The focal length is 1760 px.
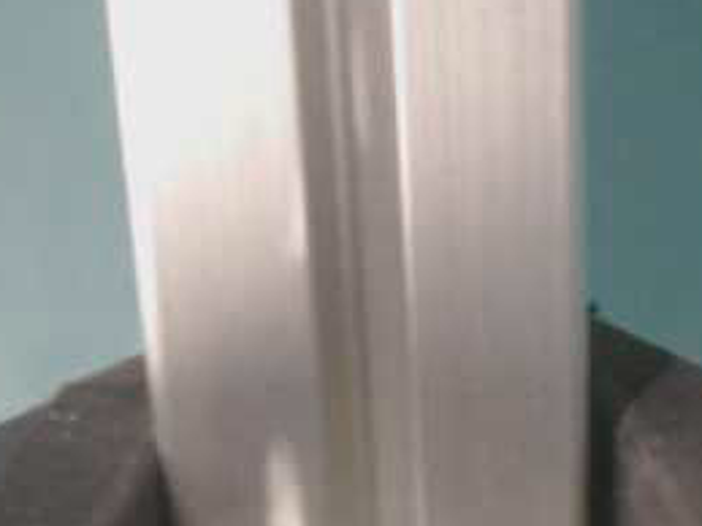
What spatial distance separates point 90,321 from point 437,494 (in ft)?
0.48

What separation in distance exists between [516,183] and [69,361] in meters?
0.16

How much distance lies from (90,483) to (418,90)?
0.108ft

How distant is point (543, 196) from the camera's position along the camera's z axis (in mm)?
116

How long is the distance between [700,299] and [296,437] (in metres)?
0.15

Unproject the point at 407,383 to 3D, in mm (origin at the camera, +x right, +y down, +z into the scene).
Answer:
(4, 8, 121)

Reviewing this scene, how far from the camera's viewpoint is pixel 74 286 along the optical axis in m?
0.26

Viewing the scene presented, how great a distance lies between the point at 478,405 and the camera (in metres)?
0.12

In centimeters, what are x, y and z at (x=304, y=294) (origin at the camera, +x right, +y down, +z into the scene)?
(-0.3, 0.2, 11.8)

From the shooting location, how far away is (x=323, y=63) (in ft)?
0.38

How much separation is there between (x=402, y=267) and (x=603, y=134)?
0.453ft

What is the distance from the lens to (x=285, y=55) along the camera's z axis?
114 millimetres

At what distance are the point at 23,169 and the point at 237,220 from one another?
0.14 metres

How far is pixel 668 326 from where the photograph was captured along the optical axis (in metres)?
0.26

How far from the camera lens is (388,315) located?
0.12m

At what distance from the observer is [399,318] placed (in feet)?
0.39

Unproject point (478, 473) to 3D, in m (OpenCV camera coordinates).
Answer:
(0.009, 0.015, 0.122)

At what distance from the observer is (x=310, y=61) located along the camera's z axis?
115mm
